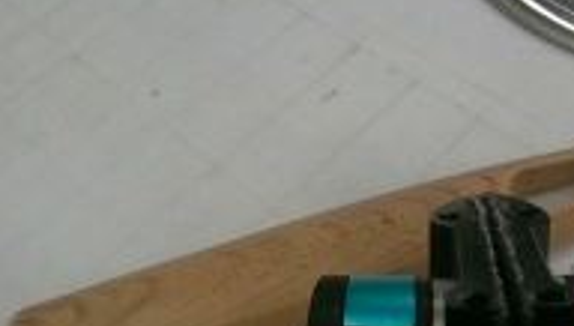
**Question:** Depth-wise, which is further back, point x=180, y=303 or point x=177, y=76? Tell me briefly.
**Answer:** Point x=177, y=76, it's more distant.

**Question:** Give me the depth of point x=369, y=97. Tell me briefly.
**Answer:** About 155mm.

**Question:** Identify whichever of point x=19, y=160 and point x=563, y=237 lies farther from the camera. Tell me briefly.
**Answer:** point x=19, y=160

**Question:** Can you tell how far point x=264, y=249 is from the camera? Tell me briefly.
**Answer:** 117mm, roughly.

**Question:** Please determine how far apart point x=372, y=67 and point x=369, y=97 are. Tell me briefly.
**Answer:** Somewhere around 10mm.

